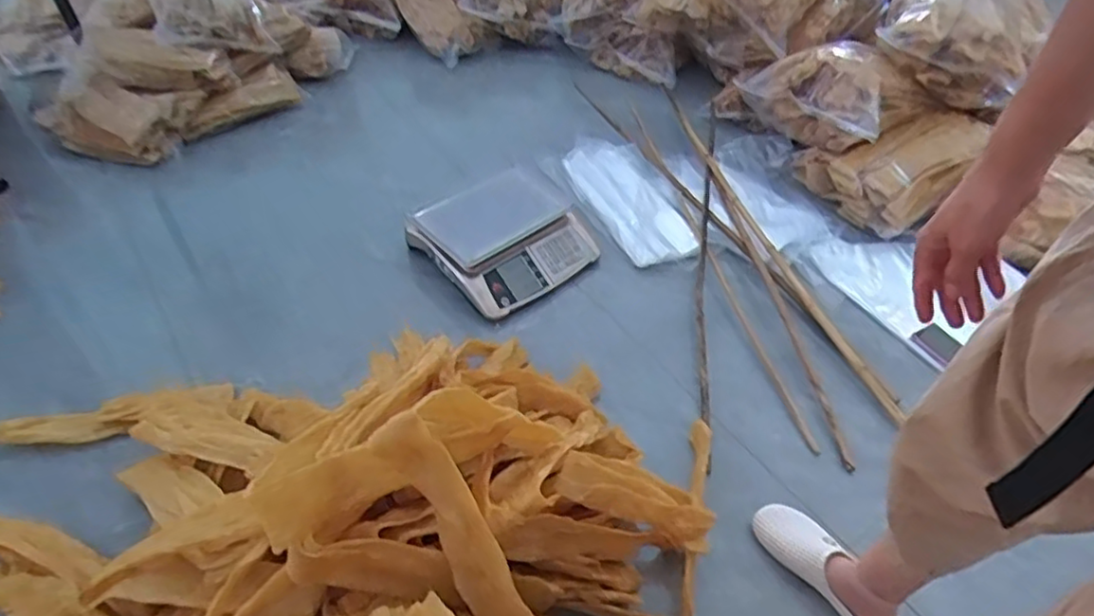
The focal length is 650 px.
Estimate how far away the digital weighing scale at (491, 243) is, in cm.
147.3
